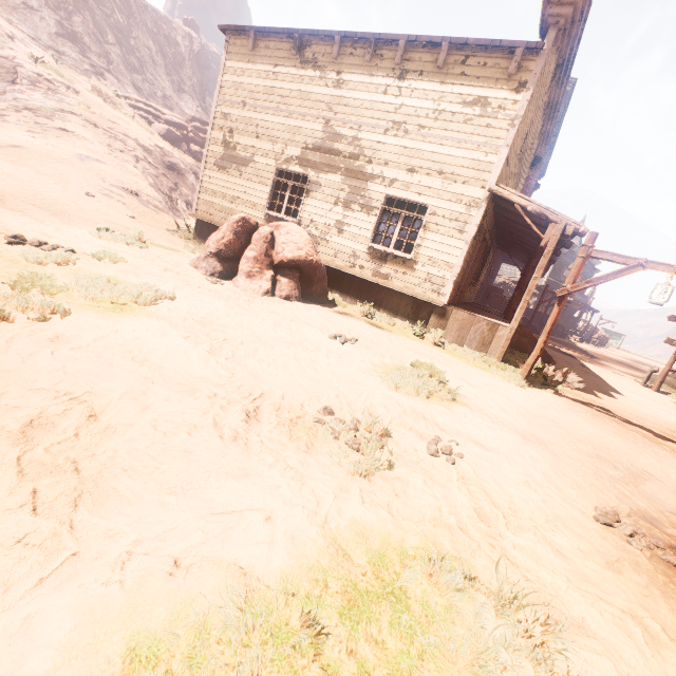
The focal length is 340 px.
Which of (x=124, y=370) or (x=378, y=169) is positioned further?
(x=378, y=169)

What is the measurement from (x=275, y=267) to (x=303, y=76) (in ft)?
21.7

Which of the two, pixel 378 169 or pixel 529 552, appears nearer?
pixel 529 552

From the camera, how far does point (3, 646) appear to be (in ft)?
3.78

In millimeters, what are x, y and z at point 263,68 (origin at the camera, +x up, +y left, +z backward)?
(8783, 2423, -11000)

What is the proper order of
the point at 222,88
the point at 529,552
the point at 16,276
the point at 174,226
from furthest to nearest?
the point at 174,226 → the point at 222,88 → the point at 16,276 → the point at 529,552

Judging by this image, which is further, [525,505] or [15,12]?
[15,12]

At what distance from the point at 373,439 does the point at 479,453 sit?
4.35ft

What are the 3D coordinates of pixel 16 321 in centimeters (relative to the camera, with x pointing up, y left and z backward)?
(16, 308, -324)

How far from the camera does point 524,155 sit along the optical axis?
12.0 m

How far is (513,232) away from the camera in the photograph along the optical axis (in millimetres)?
11820

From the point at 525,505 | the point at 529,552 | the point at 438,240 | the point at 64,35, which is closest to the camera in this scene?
the point at 529,552

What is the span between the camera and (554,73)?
33.9 ft

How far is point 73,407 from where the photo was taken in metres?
2.35

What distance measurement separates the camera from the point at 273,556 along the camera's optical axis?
1.75 metres

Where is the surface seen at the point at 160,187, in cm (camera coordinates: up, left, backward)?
(919, 1087, -2064)

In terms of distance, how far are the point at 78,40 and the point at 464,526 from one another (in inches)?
1956

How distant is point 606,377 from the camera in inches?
523

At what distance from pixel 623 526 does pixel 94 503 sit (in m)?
4.13

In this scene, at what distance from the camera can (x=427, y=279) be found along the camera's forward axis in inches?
371

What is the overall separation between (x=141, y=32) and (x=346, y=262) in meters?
61.9

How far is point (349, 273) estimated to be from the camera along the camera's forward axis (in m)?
10.3

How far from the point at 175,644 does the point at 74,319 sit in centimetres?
347
